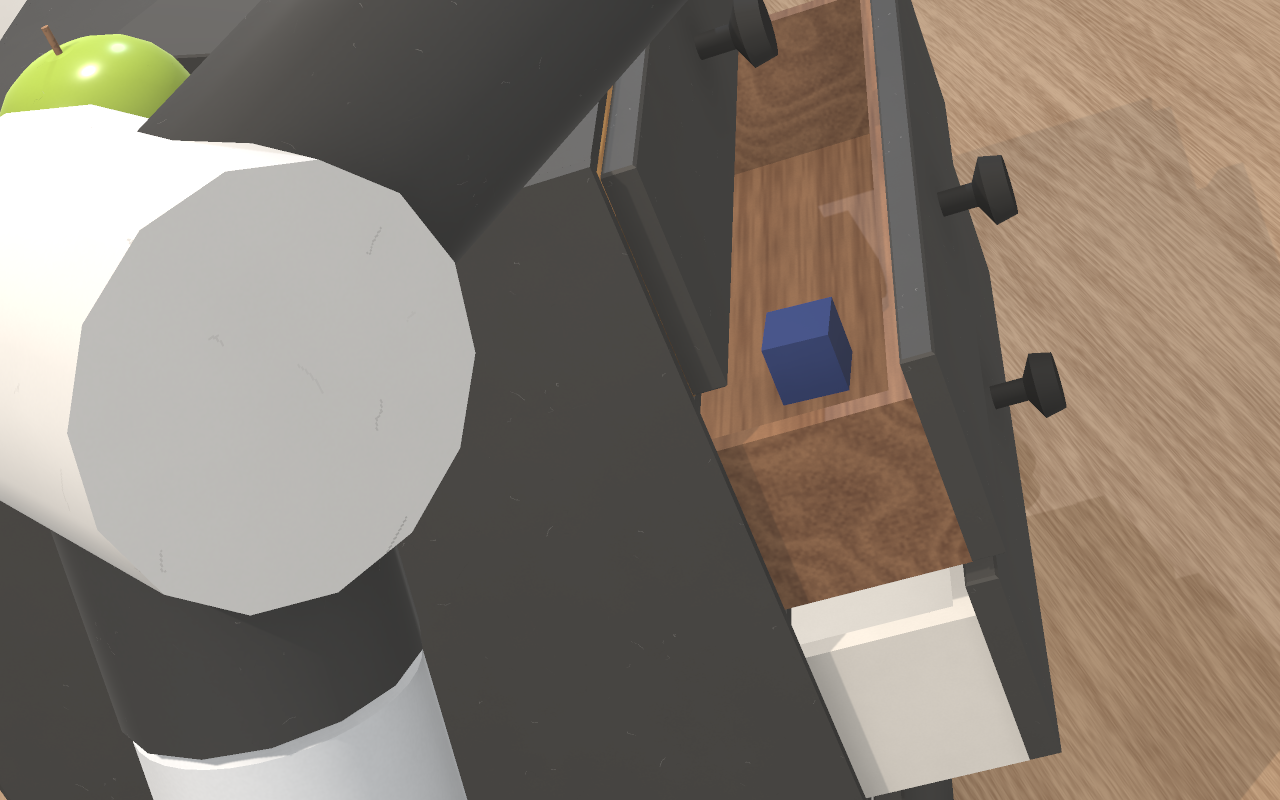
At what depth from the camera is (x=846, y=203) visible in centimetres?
101.5

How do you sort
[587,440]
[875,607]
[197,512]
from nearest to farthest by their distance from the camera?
[197,512] < [587,440] < [875,607]

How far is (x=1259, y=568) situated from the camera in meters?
1.02

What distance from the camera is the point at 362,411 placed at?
0.39m

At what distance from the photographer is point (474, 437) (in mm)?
752

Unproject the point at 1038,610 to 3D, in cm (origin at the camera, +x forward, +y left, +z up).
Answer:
(88.7, -15.6, -8.2)

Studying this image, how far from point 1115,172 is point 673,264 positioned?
690 millimetres

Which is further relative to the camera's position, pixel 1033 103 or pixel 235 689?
pixel 1033 103

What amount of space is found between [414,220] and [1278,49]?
1.11 m

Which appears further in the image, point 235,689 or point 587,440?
point 587,440

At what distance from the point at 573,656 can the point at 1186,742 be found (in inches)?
11.77

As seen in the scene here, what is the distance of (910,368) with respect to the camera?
0.74 m

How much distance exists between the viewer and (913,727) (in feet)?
2.71

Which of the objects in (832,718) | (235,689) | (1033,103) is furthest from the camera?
(1033,103)

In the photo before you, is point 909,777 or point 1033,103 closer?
point 909,777

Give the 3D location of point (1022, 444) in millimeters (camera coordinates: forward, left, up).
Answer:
(1163, -196, -23)

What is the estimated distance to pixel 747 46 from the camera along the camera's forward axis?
84.8cm

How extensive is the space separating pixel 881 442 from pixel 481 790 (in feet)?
0.69

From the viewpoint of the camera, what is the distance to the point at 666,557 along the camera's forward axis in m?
0.78

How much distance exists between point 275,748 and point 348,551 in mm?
43

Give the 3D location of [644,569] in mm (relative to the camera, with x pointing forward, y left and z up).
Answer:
(780, -2, -58)

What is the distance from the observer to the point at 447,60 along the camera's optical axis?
40.4 centimetres

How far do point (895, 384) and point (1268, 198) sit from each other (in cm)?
58.4
